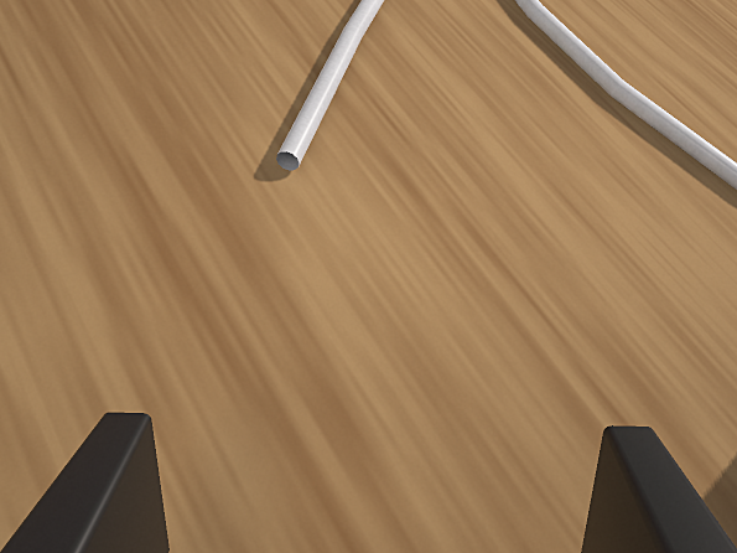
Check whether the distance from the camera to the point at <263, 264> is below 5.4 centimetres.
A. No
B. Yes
A. No
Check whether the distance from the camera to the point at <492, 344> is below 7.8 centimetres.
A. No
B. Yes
A. No
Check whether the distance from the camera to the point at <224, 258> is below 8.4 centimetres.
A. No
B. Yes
A. No
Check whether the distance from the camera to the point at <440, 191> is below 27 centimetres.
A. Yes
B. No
A. Yes
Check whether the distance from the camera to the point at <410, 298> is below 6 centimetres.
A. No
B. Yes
A. No
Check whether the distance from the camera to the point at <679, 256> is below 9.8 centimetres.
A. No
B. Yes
A. No
